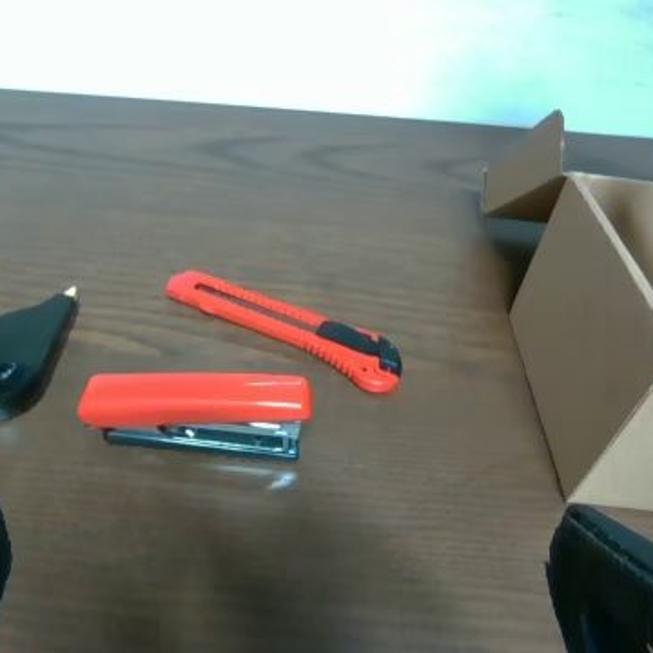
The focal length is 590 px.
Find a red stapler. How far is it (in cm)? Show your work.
Location: (193, 410)
Edges: (83, 398), (305, 419)
Size in the image = √((305 - 83)² + (419 - 398)²) = 223 px
True size ≈ 9.9 cm
Distance from the camera = focal length · true size / size in the image = 590 · 9.9 / 223 = 26.2 cm
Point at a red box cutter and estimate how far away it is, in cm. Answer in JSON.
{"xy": [354, 350], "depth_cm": 31.9}
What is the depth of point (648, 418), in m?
0.23
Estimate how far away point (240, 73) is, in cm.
57.0
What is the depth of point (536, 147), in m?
0.37
